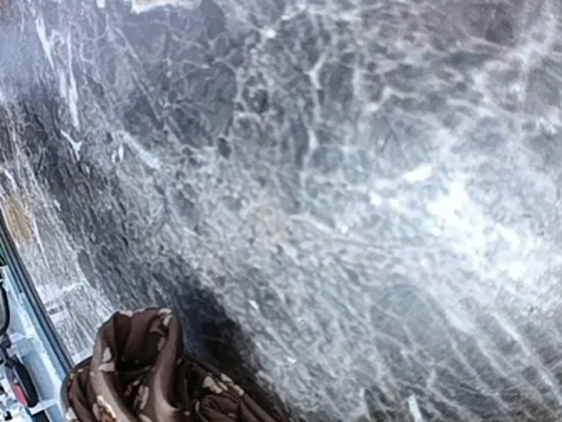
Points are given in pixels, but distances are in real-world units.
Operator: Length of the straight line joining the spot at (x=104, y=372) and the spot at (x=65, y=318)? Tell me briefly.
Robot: Somewhere around 6.4 inches.
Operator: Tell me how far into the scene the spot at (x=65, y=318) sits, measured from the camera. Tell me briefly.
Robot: 9.0 inches, roughly.
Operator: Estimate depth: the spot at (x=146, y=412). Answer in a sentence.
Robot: The camera is 3.4 inches from the spot at (x=146, y=412).
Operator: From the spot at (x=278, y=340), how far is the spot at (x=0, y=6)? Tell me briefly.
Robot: About 7.2 inches apart.
